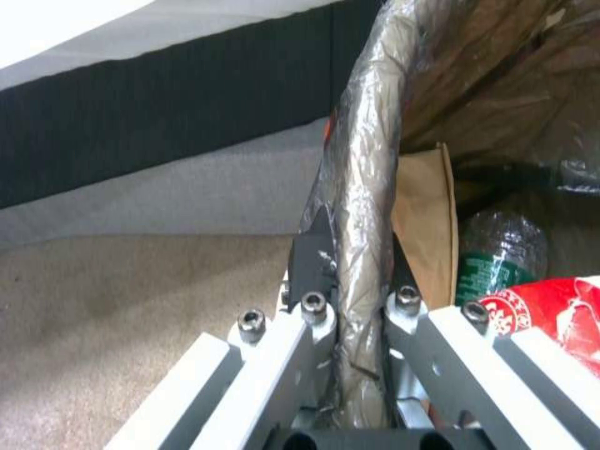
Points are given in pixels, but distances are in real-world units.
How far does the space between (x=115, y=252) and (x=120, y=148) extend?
18.5 centimetres

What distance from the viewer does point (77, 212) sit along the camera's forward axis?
0.434 metres

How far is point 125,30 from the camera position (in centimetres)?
21.9

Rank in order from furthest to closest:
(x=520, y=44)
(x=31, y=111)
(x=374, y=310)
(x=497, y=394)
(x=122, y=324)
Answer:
(x=122, y=324) > (x=31, y=111) > (x=520, y=44) > (x=374, y=310) > (x=497, y=394)

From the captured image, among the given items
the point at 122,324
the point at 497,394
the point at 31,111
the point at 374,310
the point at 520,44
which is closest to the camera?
the point at 497,394

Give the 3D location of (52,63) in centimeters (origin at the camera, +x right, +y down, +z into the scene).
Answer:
(-17.9, -8.9, 21.9)

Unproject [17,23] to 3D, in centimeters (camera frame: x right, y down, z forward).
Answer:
(-17.9, -9.7, 19.1)

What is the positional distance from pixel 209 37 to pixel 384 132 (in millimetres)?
240

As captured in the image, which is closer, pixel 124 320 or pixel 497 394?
pixel 497 394

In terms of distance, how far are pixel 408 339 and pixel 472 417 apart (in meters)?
0.024

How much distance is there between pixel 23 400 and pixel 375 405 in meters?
0.497

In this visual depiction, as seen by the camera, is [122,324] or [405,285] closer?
[405,285]

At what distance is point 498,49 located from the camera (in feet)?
0.576

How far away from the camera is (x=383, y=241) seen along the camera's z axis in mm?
102

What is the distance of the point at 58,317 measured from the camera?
17.10 inches

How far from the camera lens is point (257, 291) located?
1.493 feet

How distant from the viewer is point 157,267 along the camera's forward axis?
0.465 m

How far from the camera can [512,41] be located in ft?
0.571

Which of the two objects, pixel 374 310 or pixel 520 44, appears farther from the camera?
pixel 520 44

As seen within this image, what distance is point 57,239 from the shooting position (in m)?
0.477

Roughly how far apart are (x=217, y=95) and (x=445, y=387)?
0.314 meters

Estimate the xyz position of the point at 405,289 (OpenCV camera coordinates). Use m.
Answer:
(0.035, 0.015, 0.099)

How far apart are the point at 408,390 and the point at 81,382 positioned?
1.493 feet
